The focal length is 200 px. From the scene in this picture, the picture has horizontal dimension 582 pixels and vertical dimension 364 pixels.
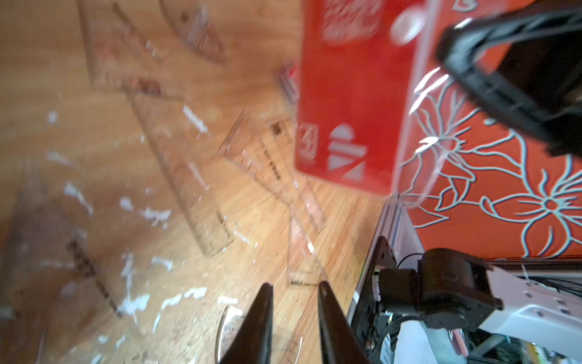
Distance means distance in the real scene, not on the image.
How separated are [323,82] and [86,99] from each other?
0.167 m

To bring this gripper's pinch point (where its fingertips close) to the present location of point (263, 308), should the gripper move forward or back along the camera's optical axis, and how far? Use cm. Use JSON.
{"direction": "back", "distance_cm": 1.9}

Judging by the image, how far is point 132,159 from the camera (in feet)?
0.507

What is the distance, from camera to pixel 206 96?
0.216 m

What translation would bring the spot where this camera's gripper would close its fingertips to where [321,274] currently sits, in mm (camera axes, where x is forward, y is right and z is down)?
(171, 36, 70)

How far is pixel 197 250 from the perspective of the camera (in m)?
0.169

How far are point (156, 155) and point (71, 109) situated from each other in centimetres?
5.4

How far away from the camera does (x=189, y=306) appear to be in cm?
15.5

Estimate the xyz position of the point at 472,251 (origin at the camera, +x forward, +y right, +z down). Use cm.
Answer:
(55.0, 48.1, 18.9)

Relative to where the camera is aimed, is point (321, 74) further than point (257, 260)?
No

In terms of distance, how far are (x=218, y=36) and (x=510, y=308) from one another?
457 millimetres

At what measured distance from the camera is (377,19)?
107mm

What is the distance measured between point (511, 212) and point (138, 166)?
0.703 meters

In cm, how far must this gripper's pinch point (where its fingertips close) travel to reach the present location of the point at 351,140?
8.8

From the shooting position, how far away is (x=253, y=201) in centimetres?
22.2

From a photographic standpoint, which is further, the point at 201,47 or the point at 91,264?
the point at 201,47

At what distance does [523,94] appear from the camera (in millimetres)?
114

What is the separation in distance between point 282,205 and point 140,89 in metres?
0.172

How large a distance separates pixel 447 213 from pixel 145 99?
26.40 inches

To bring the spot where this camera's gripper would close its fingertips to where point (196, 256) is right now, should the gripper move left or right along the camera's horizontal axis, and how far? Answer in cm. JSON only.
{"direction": "left", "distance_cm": 8.1}

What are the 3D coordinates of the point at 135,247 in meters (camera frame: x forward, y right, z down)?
(0.142, -0.111, 0.047)

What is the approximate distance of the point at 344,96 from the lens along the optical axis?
0.421 ft

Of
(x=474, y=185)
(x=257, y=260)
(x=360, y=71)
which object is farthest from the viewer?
(x=474, y=185)

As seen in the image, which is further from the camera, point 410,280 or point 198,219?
point 410,280

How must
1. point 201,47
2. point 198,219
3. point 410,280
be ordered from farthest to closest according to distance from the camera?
point 410,280 > point 201,47 > point 198,219

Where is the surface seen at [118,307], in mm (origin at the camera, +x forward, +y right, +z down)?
(129, -111, 78)

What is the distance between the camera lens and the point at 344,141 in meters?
0.134
